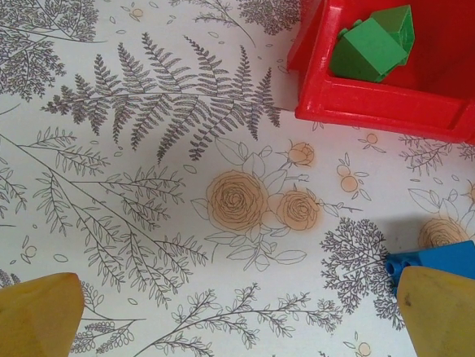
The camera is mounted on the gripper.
If the image is revealed gradually from the bottom up, which of the green plastic toy brick @ (396, 20) or the blue brick @ (457, 258) appears first? the blue brick
With pixel columns counted from the left edge, is the green plastic toy brick @ (396, 20)'s column minus the centre column negative or positive? positive
In OpenGL-style texture coordinates with v = 0 at the bottom of the image, which has the smaller v, the blue brick @ (457, 258) or the green plastic toy brick @ (396, 20)? the blue brick
To push the blue brick @ (457, 258) off the farther of the photo's left and right edges, which side of it do I poke, left or right? right
